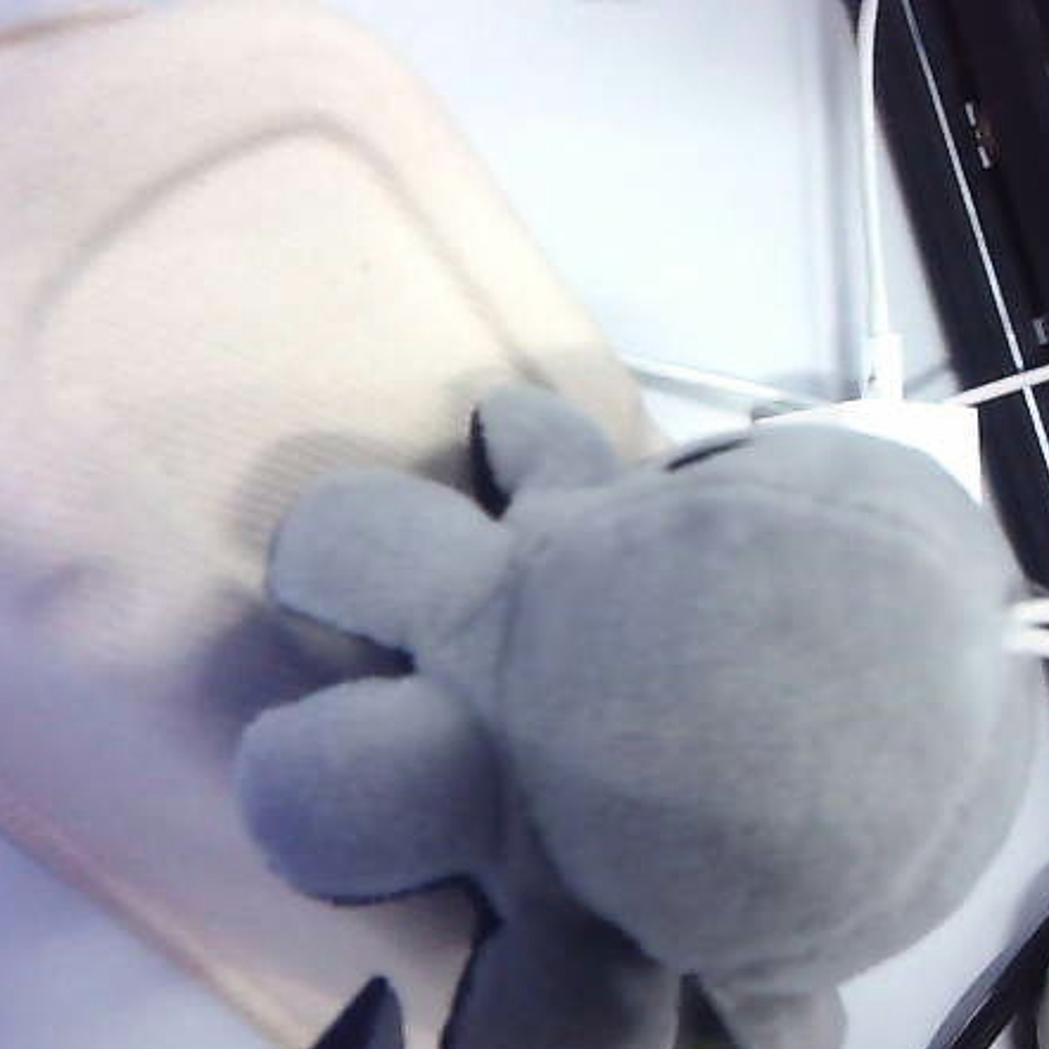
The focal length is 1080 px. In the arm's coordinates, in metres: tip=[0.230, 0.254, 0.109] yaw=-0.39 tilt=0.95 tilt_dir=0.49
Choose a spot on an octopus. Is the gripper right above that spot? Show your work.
Octopus: at (739, 713)
Spot straight below the gripper: (516, 979)
Gap right in the image ≈ 0.008 m
Gap up in the image ≈ 0.024 m
Image right, in the arm's axes = (cos(yaw), sin(yaw)) = (cos(-0.39), sin(-0.39)) = (0.925, -0.380)
Image up, in the arm's axes = (-sin(yaw), cos(yaw)) = (0.380, 0.925)
Move = gap right * image right + gap up * image up = 0.008 * (0.925, -0.380) + 0.024 * (0.380, 0.925) = (0.017, 0.019) m
New position = tip + move = (0.230, 0.254) + (0.017, 0.019) = (0.247, 0.273) m
Length of the move = sqrt(0.017^2 + 0.019^2) = 0.025 m
Lined up (within 0.02 m)? 0.025 >= 0.02, so no
